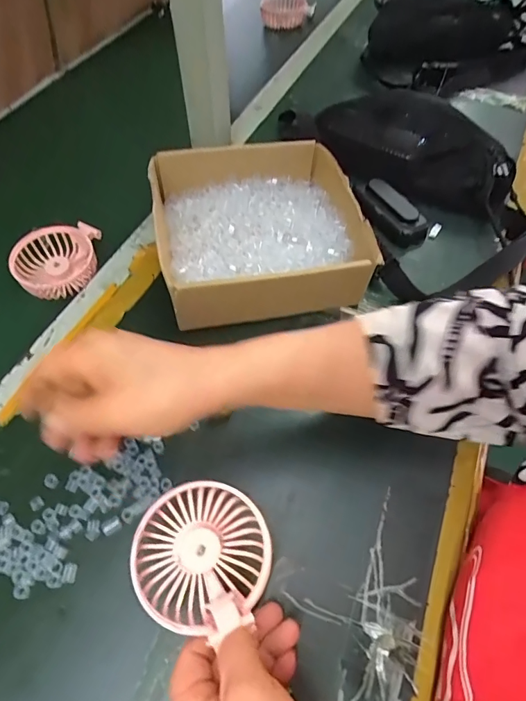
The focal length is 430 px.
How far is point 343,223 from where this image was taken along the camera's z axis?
0.479 m

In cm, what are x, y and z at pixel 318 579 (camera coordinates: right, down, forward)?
(4.2, 17.5, 32.6)

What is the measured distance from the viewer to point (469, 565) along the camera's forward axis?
0.287 metres

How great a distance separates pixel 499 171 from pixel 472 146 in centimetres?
4.5

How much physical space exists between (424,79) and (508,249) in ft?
1.344

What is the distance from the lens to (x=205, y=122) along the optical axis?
51.1 centimetres

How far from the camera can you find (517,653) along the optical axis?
0.735 ft

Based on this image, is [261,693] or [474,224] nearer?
[261,693]

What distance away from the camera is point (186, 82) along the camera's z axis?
0.482m

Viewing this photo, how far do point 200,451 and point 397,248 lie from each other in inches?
13.02

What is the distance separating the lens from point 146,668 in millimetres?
296

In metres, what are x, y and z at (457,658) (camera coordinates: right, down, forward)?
(0.116, 0.184, 0.255)

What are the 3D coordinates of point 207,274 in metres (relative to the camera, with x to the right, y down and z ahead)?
(-0.056, -0.078, 0.437)

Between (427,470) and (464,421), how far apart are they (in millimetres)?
72

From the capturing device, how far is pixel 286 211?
1.635 ft

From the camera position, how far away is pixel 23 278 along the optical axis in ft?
1.517

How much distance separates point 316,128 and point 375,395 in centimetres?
41.4

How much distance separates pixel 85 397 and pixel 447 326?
244 mm

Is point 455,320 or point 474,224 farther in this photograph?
point 474,224

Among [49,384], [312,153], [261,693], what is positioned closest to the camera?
[261,693]

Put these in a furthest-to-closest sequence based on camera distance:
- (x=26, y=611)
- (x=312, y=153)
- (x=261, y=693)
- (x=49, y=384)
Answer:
(x=312, y=153)
(x=26, y=611)
(x=49, y=384)
(x=261, y=693)

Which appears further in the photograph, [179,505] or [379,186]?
[379,186]

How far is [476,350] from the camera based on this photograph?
0.954 feet
